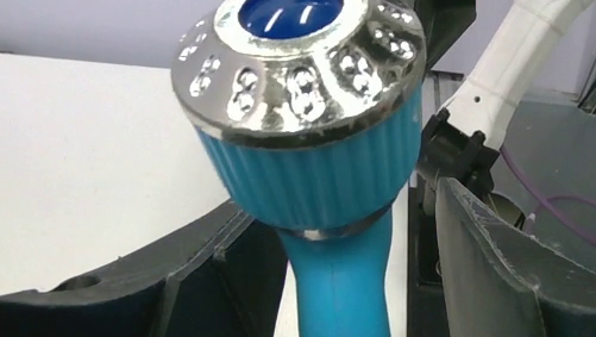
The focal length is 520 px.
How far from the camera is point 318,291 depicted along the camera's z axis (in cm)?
10.9

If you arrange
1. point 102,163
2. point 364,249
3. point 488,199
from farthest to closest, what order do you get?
point 102,163
point 488,199
point 364,249

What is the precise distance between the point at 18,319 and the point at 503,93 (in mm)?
505

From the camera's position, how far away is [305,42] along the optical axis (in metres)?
0.080

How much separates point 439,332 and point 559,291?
1.617ft

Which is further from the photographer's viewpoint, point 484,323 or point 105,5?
point 105,5

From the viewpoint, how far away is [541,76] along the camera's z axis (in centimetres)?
77.3

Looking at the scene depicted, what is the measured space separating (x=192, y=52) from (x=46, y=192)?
647 mm

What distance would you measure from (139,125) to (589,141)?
647 mm

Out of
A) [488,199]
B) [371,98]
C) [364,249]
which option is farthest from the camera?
[488,199]

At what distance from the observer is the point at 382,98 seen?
0.253 feet

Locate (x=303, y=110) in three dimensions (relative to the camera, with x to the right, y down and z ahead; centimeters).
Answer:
(0.1, -0.9, 7.6)

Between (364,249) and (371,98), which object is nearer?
(371,98)

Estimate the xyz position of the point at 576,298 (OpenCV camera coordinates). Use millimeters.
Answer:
(34, 16, 60)

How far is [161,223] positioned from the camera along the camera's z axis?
0.629m

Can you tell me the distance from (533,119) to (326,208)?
0.752 metres

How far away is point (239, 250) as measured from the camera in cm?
10.1

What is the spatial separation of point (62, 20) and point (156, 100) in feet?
0.755

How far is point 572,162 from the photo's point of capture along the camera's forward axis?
2.230 feet

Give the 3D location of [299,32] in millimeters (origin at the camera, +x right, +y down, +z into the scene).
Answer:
(0, -22, 82)

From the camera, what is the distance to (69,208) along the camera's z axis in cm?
65.0

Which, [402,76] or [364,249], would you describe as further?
[364,249]

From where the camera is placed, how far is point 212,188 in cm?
66.2
